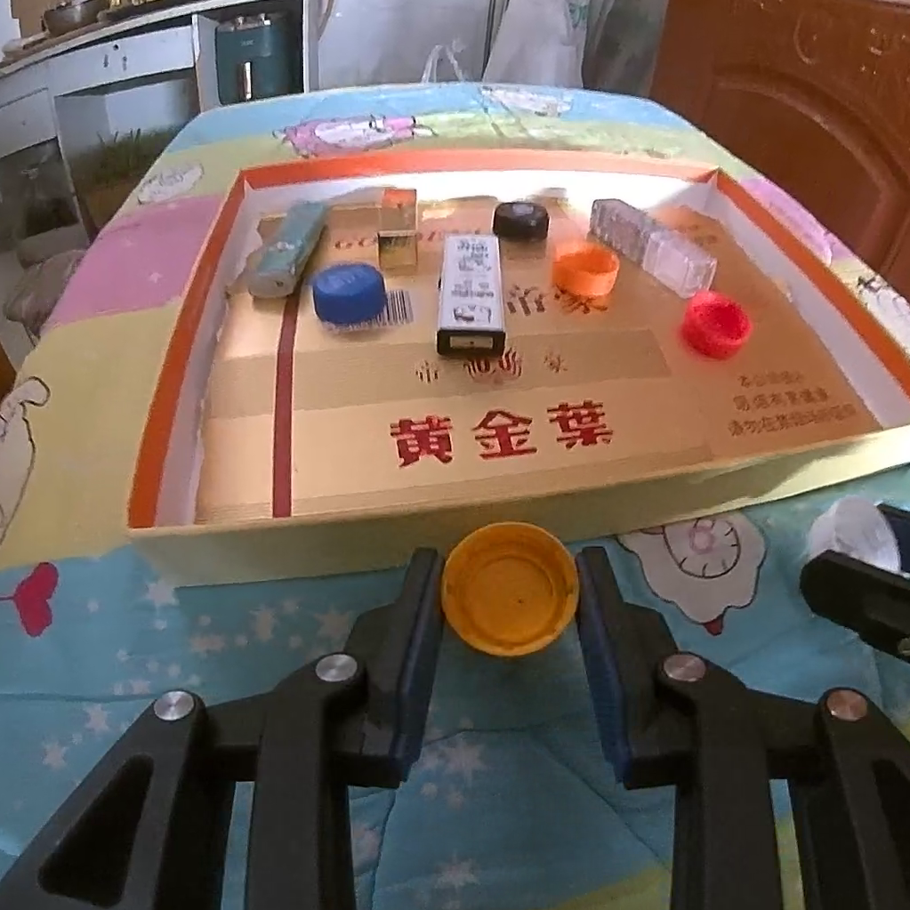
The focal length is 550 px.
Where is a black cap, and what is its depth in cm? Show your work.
Pixel: (520, 220)
Edge pixels: (493, 222), (549, 222)
Apparent span = 549 - 493 = 56 px
Actual span ~ 2.9 cm
Depth = focal length * actual span / apparent span = 550 * 2.9 / 56 = 28.5 cm
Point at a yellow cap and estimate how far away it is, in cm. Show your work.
Pixel: (510, 589)
Edge pixels: (509, 521), (509, 657)
Apparent span = 657 - 521 = 136 px
Actual span ~ 3.0 cm
Depth = focal length * actual span / apparent span = 550 * 3.0 / 136 = 12.1 cm
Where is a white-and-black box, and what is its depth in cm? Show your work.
Pixel: (470, 295)
Edge pixels: (439, 296), (503, 296)
Apparent span = 503 - 439 = 64 px
Actual span ~ 2.5 cm
Depth = focal length * actual span / apparent span = 550 * 2.5 / 64 = 21.5 cm
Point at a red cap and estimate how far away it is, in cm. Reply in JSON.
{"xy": [716, 325], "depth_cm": 23.4}
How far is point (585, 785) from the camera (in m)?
0.116
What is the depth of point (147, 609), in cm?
12.8
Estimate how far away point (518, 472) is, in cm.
17.7
